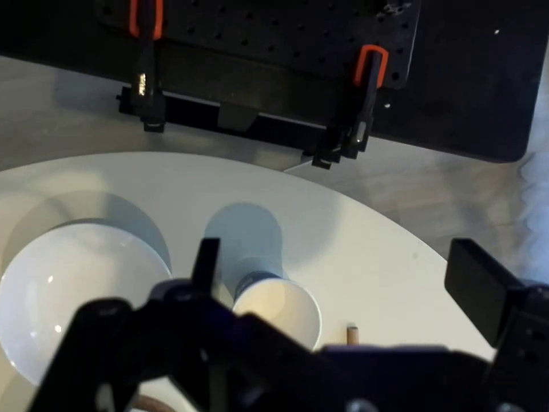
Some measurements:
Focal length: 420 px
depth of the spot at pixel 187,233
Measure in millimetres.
About 483 mm.
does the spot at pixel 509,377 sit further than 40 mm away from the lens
yes
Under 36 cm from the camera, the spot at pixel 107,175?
no
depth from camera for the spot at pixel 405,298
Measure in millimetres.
Depth: 535 mm.
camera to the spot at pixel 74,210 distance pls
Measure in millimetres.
Roughly 460 mm from the viewpoint.
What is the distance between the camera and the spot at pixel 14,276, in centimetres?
41.6 cm or so.
